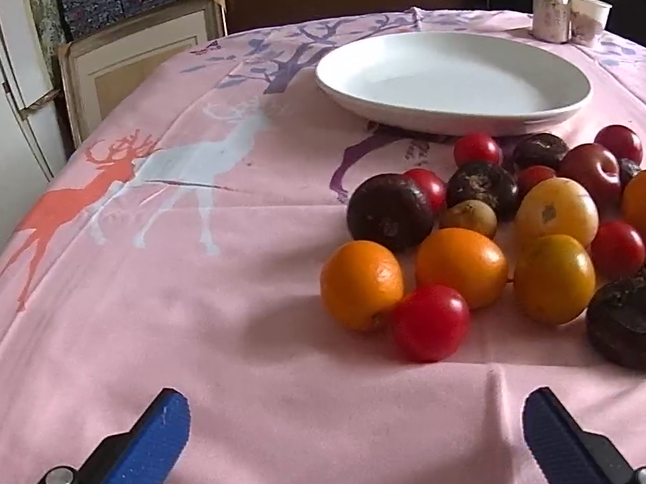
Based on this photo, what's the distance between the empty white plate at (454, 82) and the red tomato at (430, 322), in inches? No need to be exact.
12 inches
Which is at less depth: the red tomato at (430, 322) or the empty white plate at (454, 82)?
the red tomato
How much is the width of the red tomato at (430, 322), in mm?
30 millimetres
